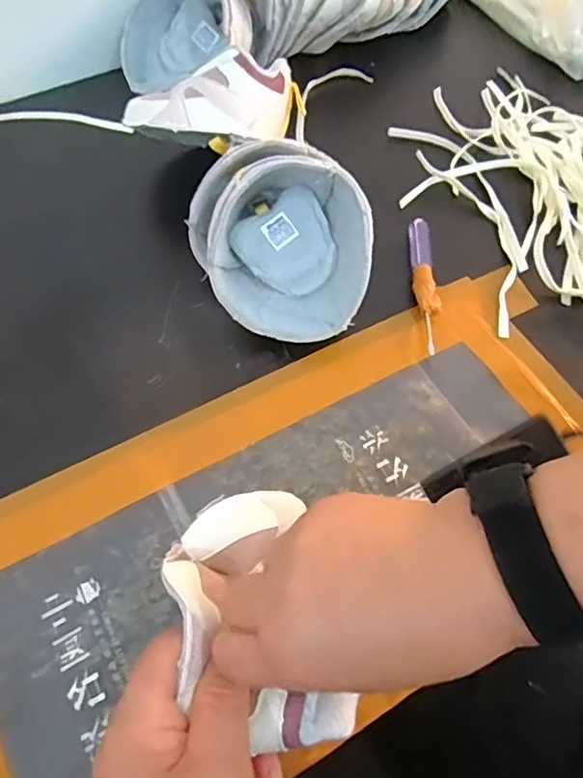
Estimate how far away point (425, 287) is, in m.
0.420
